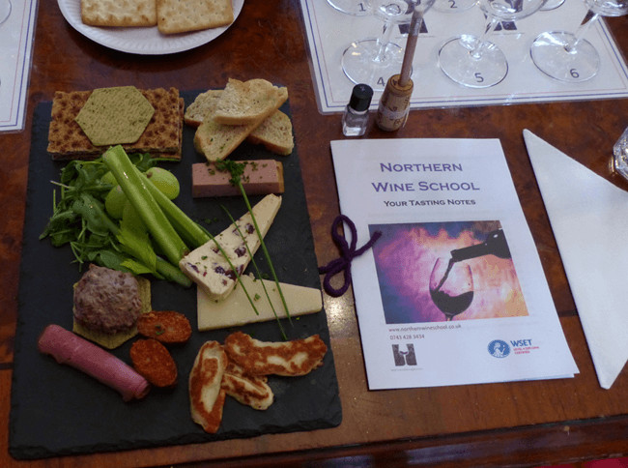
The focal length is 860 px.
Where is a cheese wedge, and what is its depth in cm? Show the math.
Position in the image: (256, 292)
Opposite edges: (197, 311), (321, 295)
Size in pixels = sqrt((321 - 197)^2 + (311 - 295)^2) = 125 px
True size: about 9.6 cm
Depth = focal length * true size / size in pixels = 860 * 9.6 / 125 = 66.0 cm
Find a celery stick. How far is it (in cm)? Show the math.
Position in the image: (145, 204)
Opposite edges: (109, 148), (180, 259)
Size in pixels = sqrt((180 - 109)^2 + (259 - 148)^2) = 132 px
True size: about 10.2 cm
Depth = focal length * true size / size in pixels = 860 * 10.2 / 132 = 66.5 cm
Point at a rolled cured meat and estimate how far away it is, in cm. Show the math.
Position in the image: (93, 362)
Opposite edges: (42, 333), (148, 392)
Size in pixels = sqrt((148 - 42)^2 + (392 - 333)^2) = 121 px
True size: about 8.8 cm
Depth = focal length * true size / size in pixels = 860 * 8.8 / 121 = 62.5 cm
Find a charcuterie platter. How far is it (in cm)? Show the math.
Position in the image: (163, 411)
Opposite edges: (15, 370), (317, 280)
Size in pixels = sqrt((317 - 15)^2 + (370 - 280)^2) = 315 px
True size: about 23.3 cm
Depth = focal length * true size / size in pixels = 860 * 23.3 / 315 = 63.6 cm
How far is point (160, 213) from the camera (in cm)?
67.2
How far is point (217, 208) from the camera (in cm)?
71.0
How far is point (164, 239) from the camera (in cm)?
67.1
